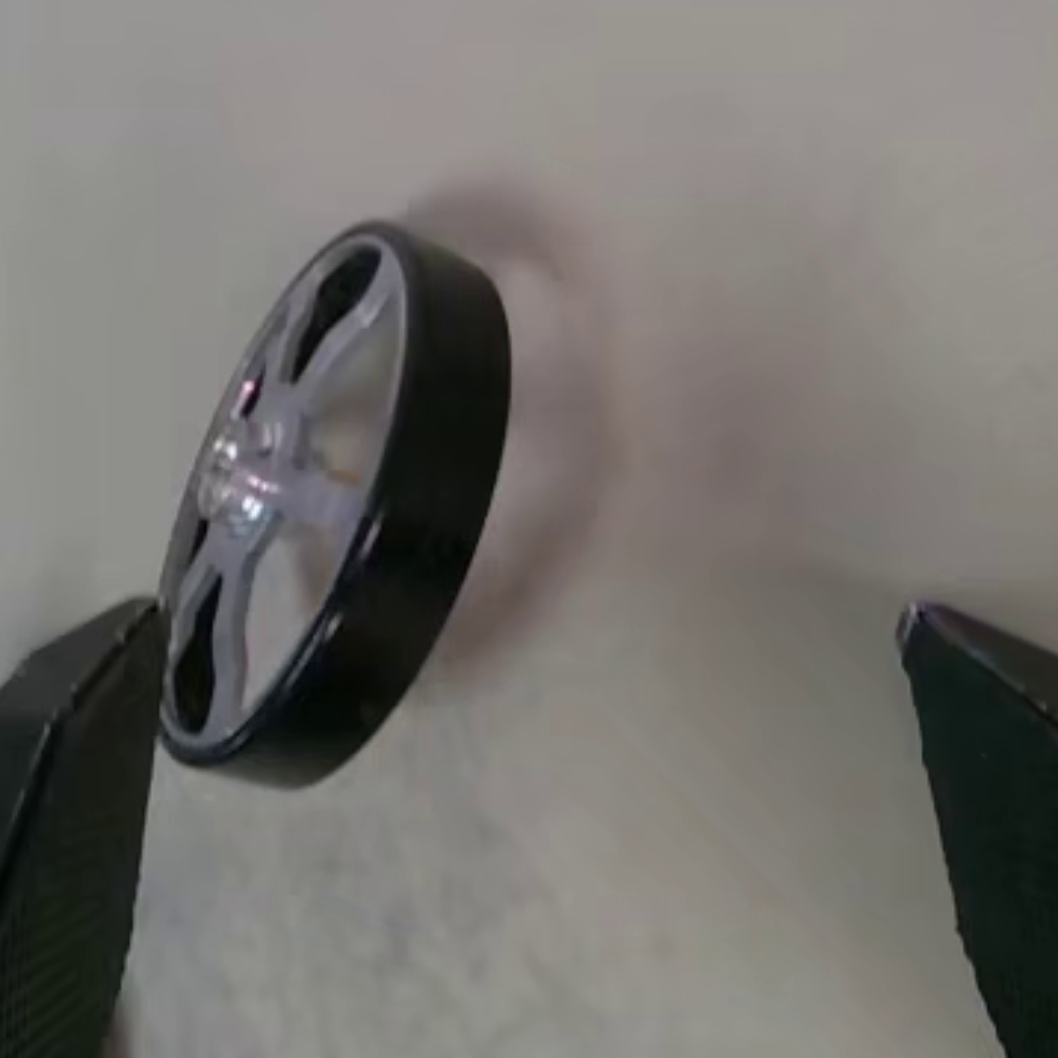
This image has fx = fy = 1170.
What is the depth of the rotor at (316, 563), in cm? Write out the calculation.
Actual size ≈ 6.6 cm
Edge pixels: (246, 775), (424, 239)
Size in the image = √((424 - 246)² + (775 - 239)²) = 565 px
Distance from the camera = focal length · actual size / size in the image = 1170 · 6.6 / 565 = 13.7 cm
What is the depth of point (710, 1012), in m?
0.12
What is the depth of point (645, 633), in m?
0.13
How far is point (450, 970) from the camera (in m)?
0.15
